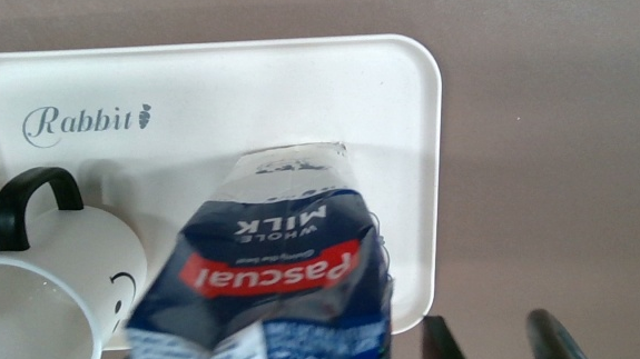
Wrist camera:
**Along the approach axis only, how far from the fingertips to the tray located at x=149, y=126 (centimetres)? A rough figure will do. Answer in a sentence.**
The approach depth from the fingertips to the tray is about 13 cm.

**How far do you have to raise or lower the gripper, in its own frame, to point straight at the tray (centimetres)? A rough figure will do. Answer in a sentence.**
According to the wrist camera, the tray sits relative to the claw's center line at 7 cm up.

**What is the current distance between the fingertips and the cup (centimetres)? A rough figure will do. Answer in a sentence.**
The cup is located 21 cm from the end effector's fingertips.

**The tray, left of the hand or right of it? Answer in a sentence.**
To center on the tray, the arm must translate left.

